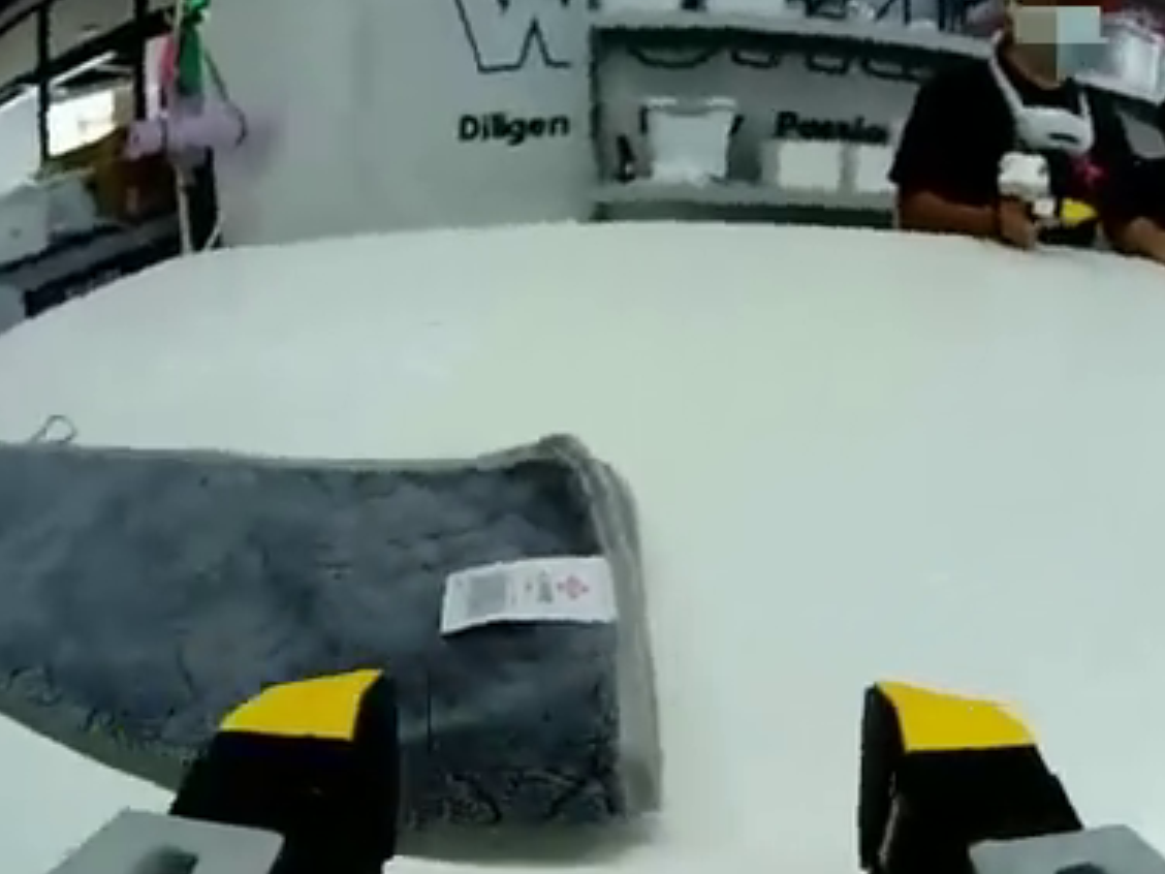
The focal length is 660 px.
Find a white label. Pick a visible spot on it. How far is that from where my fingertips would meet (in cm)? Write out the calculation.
Where the fingertips would meet: at (667, 656), depth ≈ 12.8 cm
White label: at (553, 590), depth ≈ 18.8 cm
Forward = object depth − fingertip depth = 18.8 − 12.8 = 6.0 cm
Right of the fingertips ≈ -2.9 cm
Down from the fingertips ≈ 0.5 cm
Total distance = √(forward² + right² + down²) = √(6.0² + (-2.9)² + 0.5²) = 6.7 cm
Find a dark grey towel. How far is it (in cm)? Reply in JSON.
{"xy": [113, 593], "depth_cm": 19.0}
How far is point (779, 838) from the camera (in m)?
0.127
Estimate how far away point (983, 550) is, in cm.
22.5
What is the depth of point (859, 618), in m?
0.198
